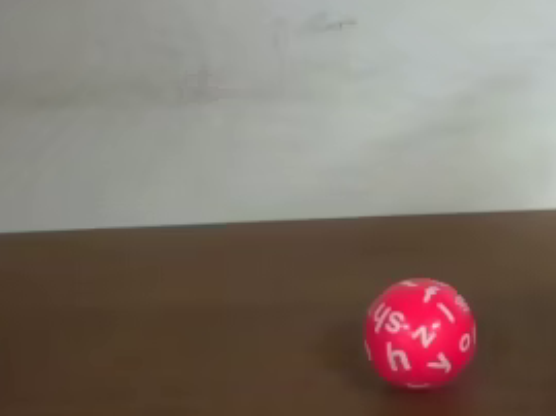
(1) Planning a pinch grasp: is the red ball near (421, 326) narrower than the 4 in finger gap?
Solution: Yes.
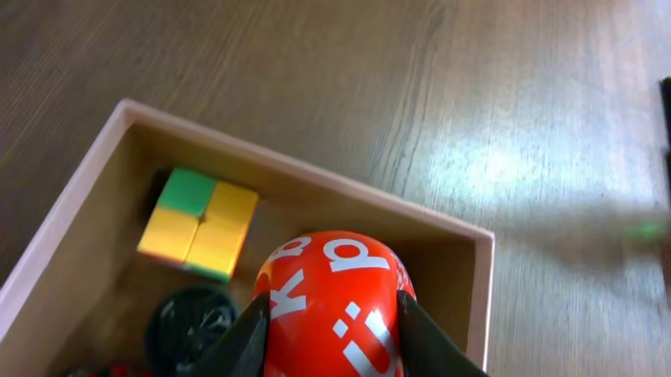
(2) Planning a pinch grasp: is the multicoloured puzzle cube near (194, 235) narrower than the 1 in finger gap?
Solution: No.
